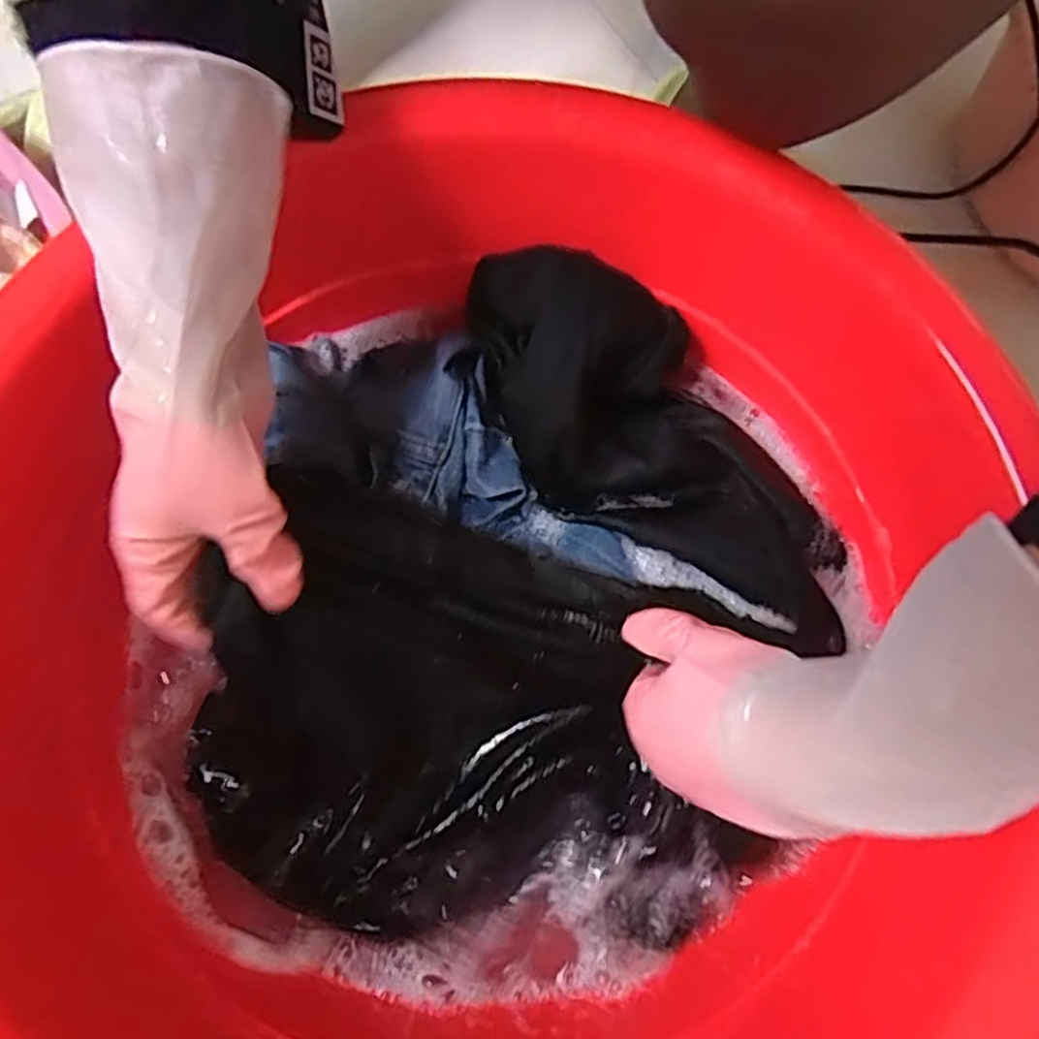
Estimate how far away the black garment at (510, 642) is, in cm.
40.6
